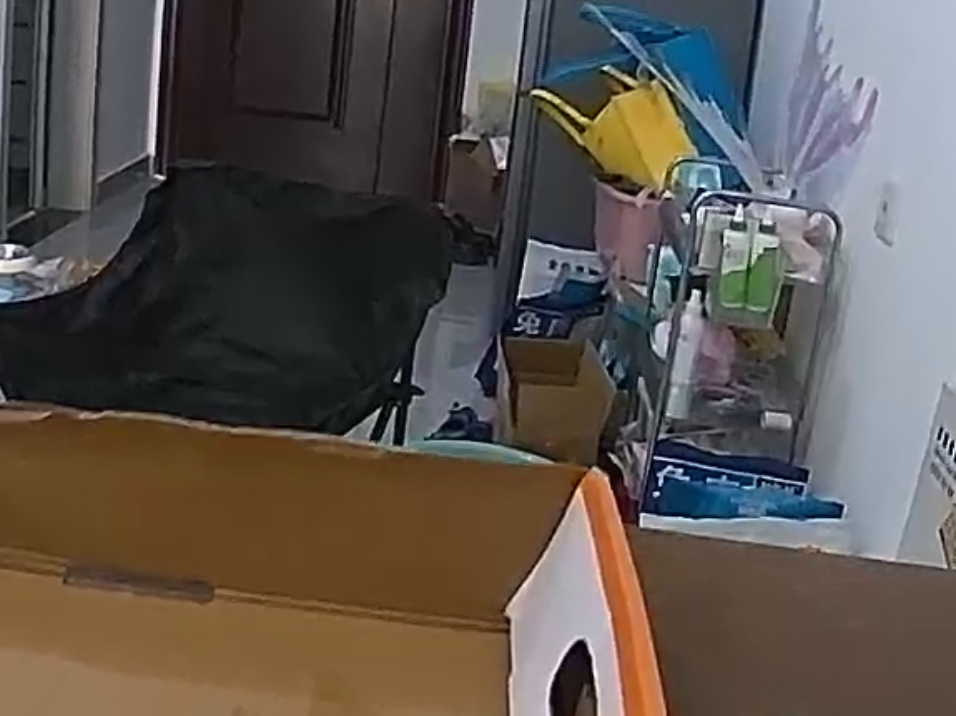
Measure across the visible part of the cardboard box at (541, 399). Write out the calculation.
Actual size ≈ 20.4 cm
Edge pixels: (500, 396), (611, 405)
Size in the image = √((611 − 500)² + (405 − 396)²) = 111 px
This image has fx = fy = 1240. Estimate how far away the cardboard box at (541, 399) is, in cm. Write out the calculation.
Distance from the camera = focal length × actual size / size in the image = 1240 × 20.4 / 111 = 227.9 cm
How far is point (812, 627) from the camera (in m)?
0.489
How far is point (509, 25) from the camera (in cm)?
445.9
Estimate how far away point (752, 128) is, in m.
2.702
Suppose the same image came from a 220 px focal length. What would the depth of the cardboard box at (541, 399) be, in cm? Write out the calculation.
Distance from the camera = focal length × actual size / size in the image = 220 × 20.4 / 111 = 40.4 cm
